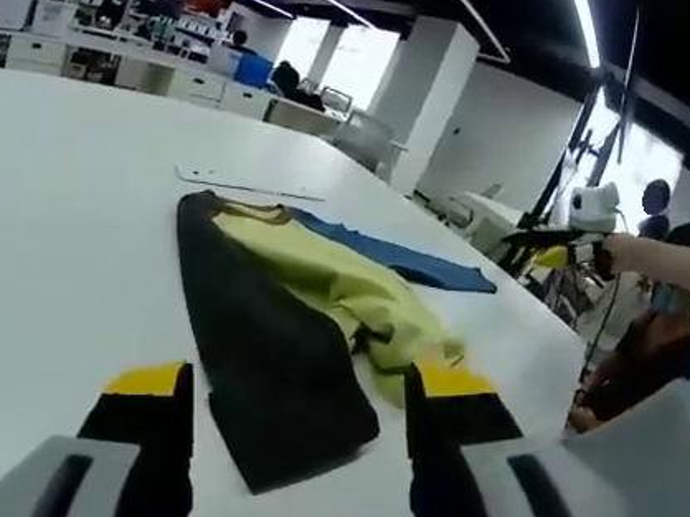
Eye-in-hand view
- Estimate depth: the spot at (317, 314). Measure in millimetres. Answer in a sentence.
- The estimated depth of the spot at (317, 314) from the camera is 305 mm.
- What is the distance between the camera and the spot at (42, 370) in millimetres? Answer in a sentence.
- The camera is separated from the spot at (42, 370) by 142 mm.
- Compute the depth of the spot at (529, 243) in camera coordinates. Measure in millimetres. Answer in a sentence.
- The photo places the spot at (529, 243) at a depth of 502 mm.
- Please determine whether the spot at (47, 350) is closer to the camera than the spot at (548, 164). (yes/no)
- Yes
- Estimate how far the spot at (42, 370) lies from the spot at (317, 314) in the physical scene. Measure in millimetres. Answer in a sentence.
- The spot at (317, 314) and the spot at (42, 370) sit about 225 mm from each other.
- Check which of the spot at (269, 187) and the spot at (312, 227) is farther from the camera. Answer in a sentence.
- Between the spot at (312, 227) and the spot at (269, 187), the one that lies farther from the camera is the spot at (269, 187).
- What distance separates the spot at (312, 227) from the spot at (269, 187) in millimetres? Answer in a sentence.
- As the crow flies, the spot at (312, 227) to the spot at (269, 187) is 137 mm.
